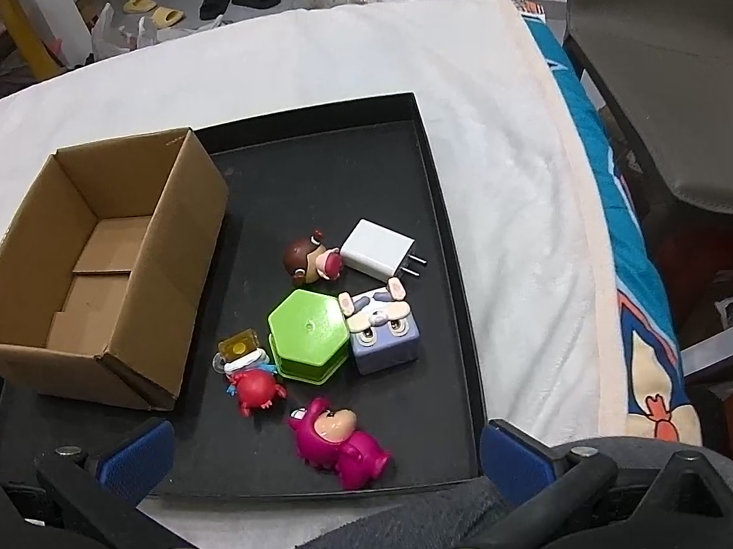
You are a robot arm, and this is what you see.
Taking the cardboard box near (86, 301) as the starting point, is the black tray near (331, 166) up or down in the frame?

up

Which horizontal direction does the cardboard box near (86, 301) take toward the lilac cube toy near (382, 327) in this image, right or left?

right

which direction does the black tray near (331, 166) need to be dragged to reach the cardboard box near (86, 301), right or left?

left

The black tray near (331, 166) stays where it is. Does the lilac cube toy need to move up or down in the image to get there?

up

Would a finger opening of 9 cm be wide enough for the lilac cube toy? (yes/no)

yes

